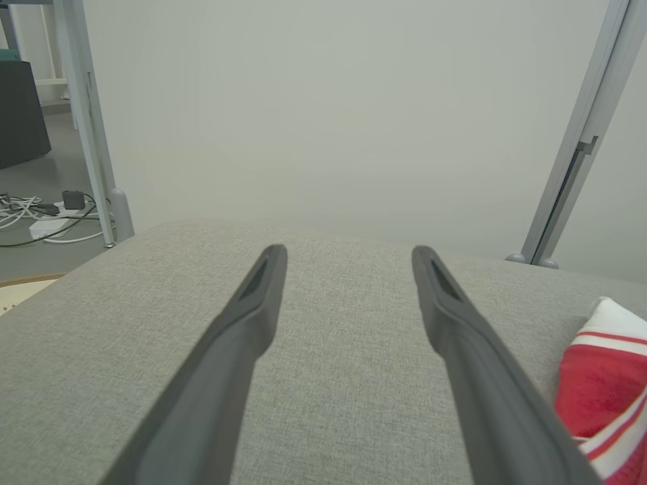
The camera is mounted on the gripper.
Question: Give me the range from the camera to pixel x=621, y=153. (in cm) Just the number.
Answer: 53.2

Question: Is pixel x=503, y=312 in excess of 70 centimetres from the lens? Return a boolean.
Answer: false

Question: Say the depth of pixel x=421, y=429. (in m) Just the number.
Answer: 0.202

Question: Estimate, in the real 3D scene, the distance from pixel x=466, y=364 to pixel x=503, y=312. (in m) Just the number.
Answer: 0.277

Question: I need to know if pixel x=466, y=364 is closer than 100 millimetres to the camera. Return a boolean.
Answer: true

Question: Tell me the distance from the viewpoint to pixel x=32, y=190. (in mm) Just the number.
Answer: 1419

